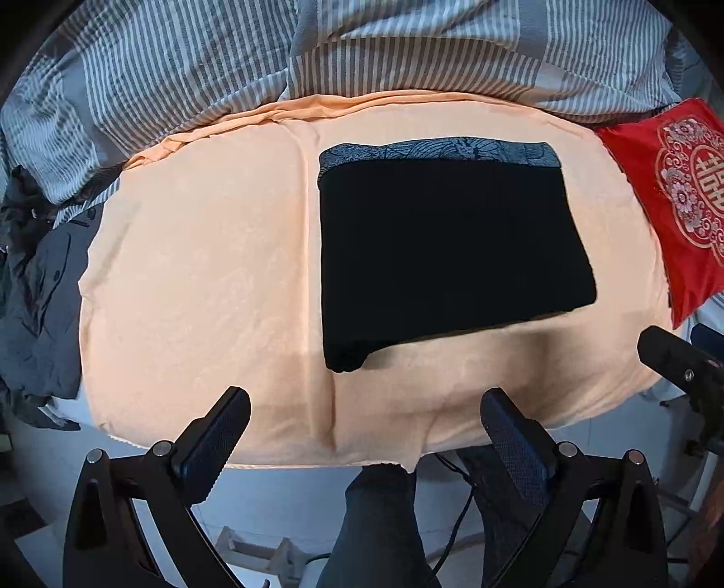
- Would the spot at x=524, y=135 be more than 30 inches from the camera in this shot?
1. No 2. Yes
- 1.
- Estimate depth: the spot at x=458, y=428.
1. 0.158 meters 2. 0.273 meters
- 2.
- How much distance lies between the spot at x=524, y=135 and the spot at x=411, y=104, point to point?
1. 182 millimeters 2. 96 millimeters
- 1.
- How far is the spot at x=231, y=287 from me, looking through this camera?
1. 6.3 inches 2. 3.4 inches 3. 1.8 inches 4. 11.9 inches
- 4.
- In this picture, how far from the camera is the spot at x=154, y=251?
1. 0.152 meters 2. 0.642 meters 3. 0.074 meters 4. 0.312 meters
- 4.
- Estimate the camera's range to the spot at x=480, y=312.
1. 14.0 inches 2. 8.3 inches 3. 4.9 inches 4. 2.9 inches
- 2.
